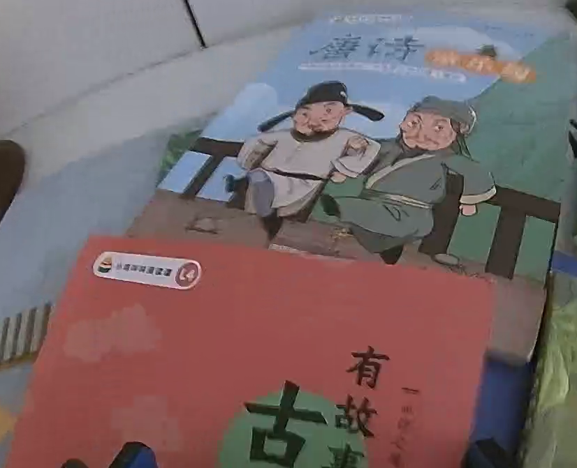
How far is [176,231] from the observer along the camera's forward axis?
17.3 cm

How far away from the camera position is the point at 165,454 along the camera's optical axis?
0.381 feet

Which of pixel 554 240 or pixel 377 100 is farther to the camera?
pixel 377 100

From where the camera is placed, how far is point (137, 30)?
289 millimetres

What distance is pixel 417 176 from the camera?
15.5 cm

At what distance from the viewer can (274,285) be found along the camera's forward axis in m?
0.14

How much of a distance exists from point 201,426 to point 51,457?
0.07 meters

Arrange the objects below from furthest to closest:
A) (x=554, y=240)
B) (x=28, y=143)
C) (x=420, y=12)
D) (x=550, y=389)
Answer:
(x=28, y=143), (x=420, y=12), (x=554, y=240), (x=550, y=389)

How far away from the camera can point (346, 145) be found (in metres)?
0.18

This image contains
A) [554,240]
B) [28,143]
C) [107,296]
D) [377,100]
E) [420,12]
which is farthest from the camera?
[28,143]

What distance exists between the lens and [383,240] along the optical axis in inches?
5.58

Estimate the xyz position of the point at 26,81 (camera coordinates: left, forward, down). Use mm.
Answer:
(211, 293, -138)

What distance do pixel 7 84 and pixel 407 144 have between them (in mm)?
317

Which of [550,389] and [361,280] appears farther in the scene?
[361,280]

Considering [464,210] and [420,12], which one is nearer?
[464,210]

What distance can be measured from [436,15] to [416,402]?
9.31 inches

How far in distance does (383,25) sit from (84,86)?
0.760 feet

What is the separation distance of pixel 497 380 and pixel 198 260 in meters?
0.11

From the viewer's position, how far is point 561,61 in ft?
0.62

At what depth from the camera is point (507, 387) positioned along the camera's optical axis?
0.354ft

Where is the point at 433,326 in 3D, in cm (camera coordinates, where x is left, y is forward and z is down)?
(-4.2, 11.6, 2.5)

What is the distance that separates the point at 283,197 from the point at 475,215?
0.07 m

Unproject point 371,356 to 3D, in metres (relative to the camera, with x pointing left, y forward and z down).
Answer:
(-0.024, 0.117, 0.034)
